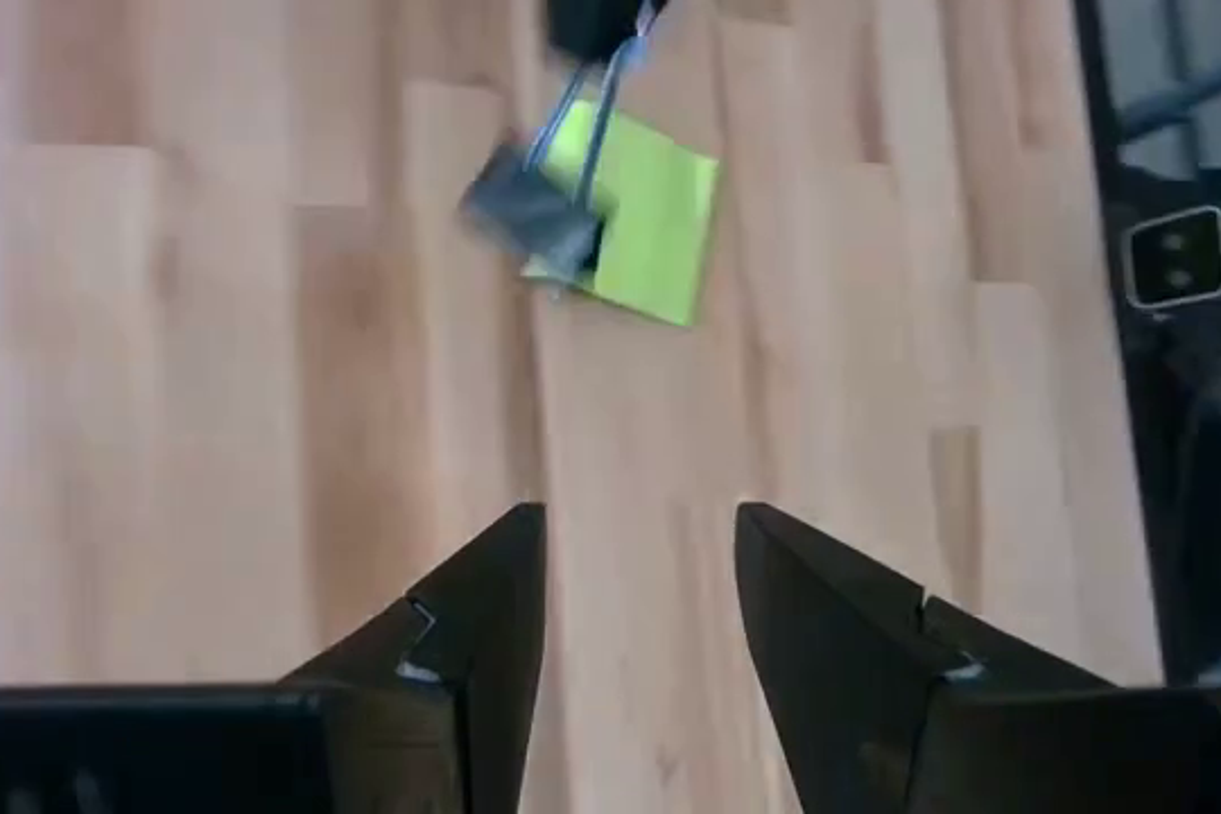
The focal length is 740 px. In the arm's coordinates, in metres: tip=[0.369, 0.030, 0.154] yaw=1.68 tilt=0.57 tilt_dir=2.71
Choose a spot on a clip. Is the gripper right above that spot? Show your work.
Clip: at (532, 206)
Where the gripper would land: (476, 523)
Gap right in the image ≈ 0.018 m
Gap up in the image ≈ 0.123 m
Image right, in the arm's axes = (cos(yaw), sin(yaw)) = (cos(1.68), sin(1.68)) = (-0.109, 0.994)
Image up, in the arm's axes = (-sin(yaw), cos(yaw)) = (-0.994, -0.109)
Move = gap right · image right + gap up · image up = 0.018 · (-0.109, 0.994) + 0.123 · (-0.994, -0.109) = (-0.124, 0.004) m
Target = tip + move = (0.369, 0.030) + (-0.124, 0.004) = (0.245, 0.034) m
Length of the move = √((-0.124)² + 0.004²) = 0.124 m
Lined up (within 0.02 m)? 0.124 ≥ 0.02, so no
